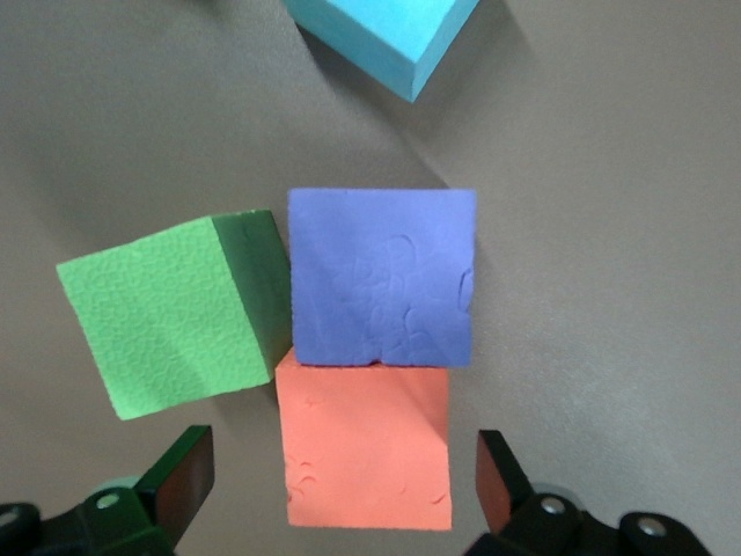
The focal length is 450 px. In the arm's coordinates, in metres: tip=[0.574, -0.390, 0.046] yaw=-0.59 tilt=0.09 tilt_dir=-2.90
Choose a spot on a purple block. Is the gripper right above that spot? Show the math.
Purple block: pixel (382, 257)
Spot straight below the gripper: (345, 452)
Offset right in the picture ≈ 0.015 m
Offset up in the picture ≈ 0.073 m
Picture right, in the arm's axes = (cos(yaw), sin(yaw)) = (cos(-0.59), sin(-0.59)) = (0.831, -0.556)
Picture up, in the arm's axes = (-sin(yaw), cos(yaw)) = (0.556, 0.831)
Move = offset right * picture right + offset up * picture up = 0.015 * (0.831, -0.556) + 0.073 * (0.556, 0.831) = (0.053, 0.052) m
New position = tip + move = (0.574, -0.390) + (0.053, 0.052) = (0.627, -0.338) m
Distance to move = sqrt(0.053^2 + 0.052^2) = 0.074 m
Lined up (within 0.02 m)? 0.074 >= 0.02, so no
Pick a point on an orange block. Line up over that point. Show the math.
Orange block: pixel (364, 428)
Spot straight below the gripper: (345, 452)
Offset right in the picture ≈ 0.008 m
Offset up in the picture ≈ 0.015 m
Picture right, in the arm's axes = (cos(yaw), sin(yaw)) = (cos(-0.59), sin(-0.59)) = (0.831, -0.556)
Picture up, in the arm's axes = (-sin(yaw), cos(yaw)) = (0.556, 0.831)
Move = offset right * picture right + offset up * picture up = 0.008 * (0.831, -0.556) + 0.015 * (0.556, 0.831) = (0.015, 0.008) m
New position = tip + move = (0.574, -0.390) + (0.015, 0.008) = (0.589, -0.382) m
Distance to move = sqrt(0.015^2 + 0.008^2) = 0.017 m
Already lined up (within 0.02 m)? 0.017 < 0.02, so yes
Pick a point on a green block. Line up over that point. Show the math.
Green block: pixel (183, 307)
Spot straight below the gripper: (345, 452)
Offset right in the picture ≈ -0.051 m
Offset up in the picture ≈ 0.057 m
Picture right, in the arm's axes = (cos(yaw), sin(yaw)) = (cos(-0.59), sin(-0.59)) = (0.831, -0.556)
Picture up, in the arm's axes = (-sin(yaw), cos(yaw)) = (0.556, 0.831)
Move = offset right * picture right + offset up * picture up = -0.051 * (0.831, -0.556) + 0.057 * (0.556, 0.831) = (-0.011, 0.076) m
New position = tip + move = (0.574, -0.390) + (-0.011, 0.076) = (0.563, -0.314) m
Distance to move = sqrt((-0.011)^2 + 0.076^2) = 0.077 m
Already lined up (within 0.02 m)? 0.077 >= 0.02, so no
